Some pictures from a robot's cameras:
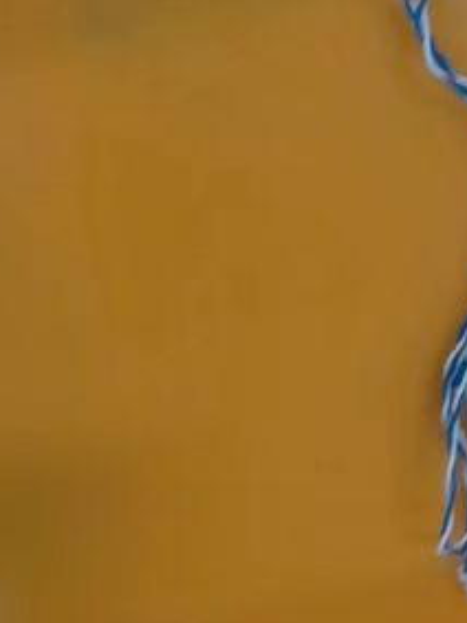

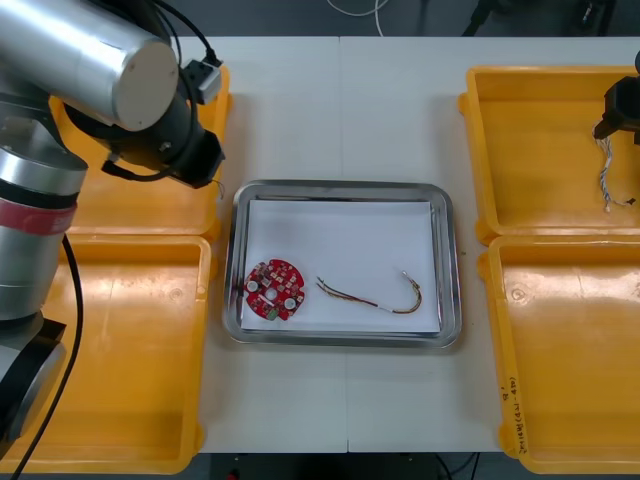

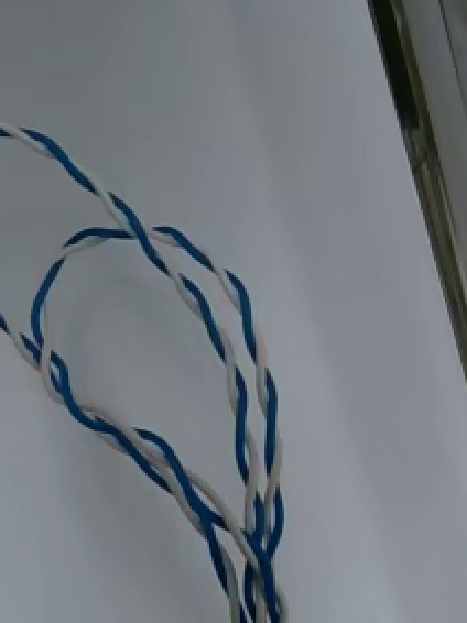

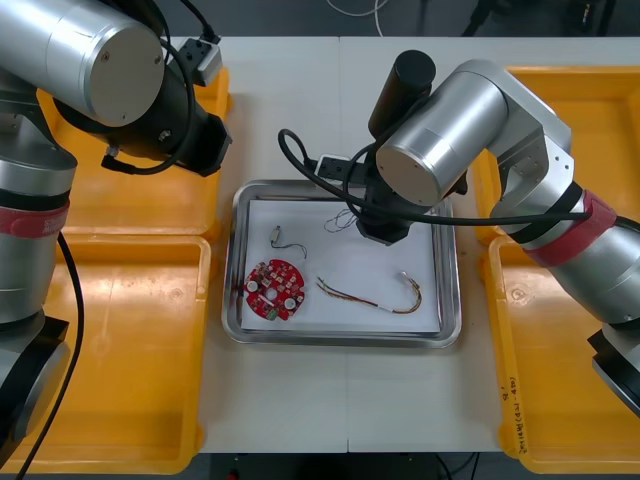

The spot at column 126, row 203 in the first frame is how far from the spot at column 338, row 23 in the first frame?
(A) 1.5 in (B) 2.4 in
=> B
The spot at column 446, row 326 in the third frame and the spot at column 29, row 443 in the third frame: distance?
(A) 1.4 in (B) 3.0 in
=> B
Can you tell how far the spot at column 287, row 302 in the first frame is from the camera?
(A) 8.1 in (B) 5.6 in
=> A
